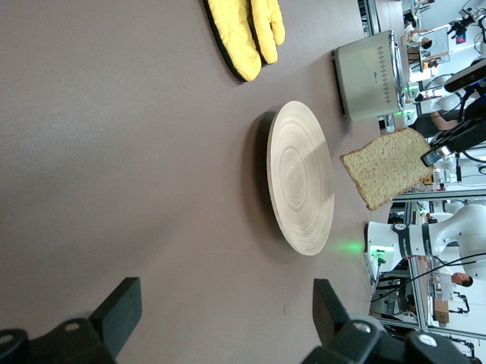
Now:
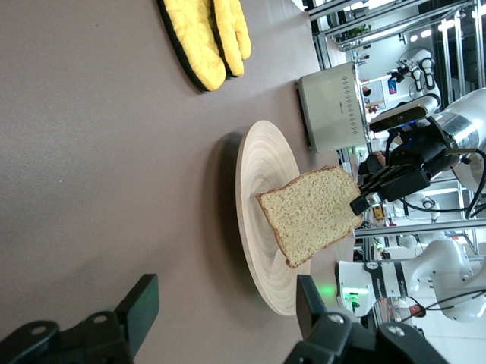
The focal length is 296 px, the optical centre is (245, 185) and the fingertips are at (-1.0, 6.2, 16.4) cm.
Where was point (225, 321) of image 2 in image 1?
[258, 254]
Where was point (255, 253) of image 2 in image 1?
[282, 207]
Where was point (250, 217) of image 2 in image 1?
[279, 180]
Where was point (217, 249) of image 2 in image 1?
[253, 203]
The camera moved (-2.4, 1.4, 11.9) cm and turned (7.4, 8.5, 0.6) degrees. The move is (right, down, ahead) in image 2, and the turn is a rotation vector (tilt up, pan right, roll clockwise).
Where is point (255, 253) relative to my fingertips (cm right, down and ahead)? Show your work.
Same point in image 1: (282, 207)
Lens distortion: small
With the camera's turn undone = (282, 207) rotated by (-7.4, -8.5, -0.6) degrees = (239, 246)
Disparity in x = 239 - 255 = -16 px
Pixels from centre = 239 - 245 = -6 px
Depth = (focal length × move right - pixels from centre × move ahead) / disparity = (296 × (-2.4) - (-6) × 11.9) / (-16) = (-710.4 - (-71.4)) / (-16) = -639 / (-16) = 39.9 cm
Right of the camera = (x - centre x) × depth / focal length = (255 - 245) × 39.9 / 296 = 1.3 cm
Down from the camera = (y - centre y) × depth / focal length = (253 - 185) × 39.9 / 296 = 9.2 cm
Offset = (right, down, depth) - fingertips = (1.3, 9.2, 39.9) - (-1.0, 6.2, 16.4) = (2.3, 3.0, 23.5) cm
Would closing now pinch that exact spot? no
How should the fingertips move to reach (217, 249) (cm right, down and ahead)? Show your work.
Same point in image 1: (253, 203)
Lens distortion: small
With the camera's turn undone = (253, 203) rotated by (-7.4, -8.5, -0.6) degrees = (209, 242)
Disparity in x = 209 - 217 = -8 px, too small to triangulate
Depth by eye ≈ 35.7 cm
Right of the camera = (x - centre x) × depth / focal length = (217 - 245) × 35.7 / 296 = -3.4 cm
Down from the camera = (y - centre y) × depth / focal length = (249 - 185) × 35.7 / 296 = 7.7 cm
Offset = (right, down, depth) - fingertips = (-3.4, 7.7, 35.7) - (-1.0, 6.2, 16.4) = (-2.4, 1.5, 19.3) cm
Would closing now pinch that exact spot? no
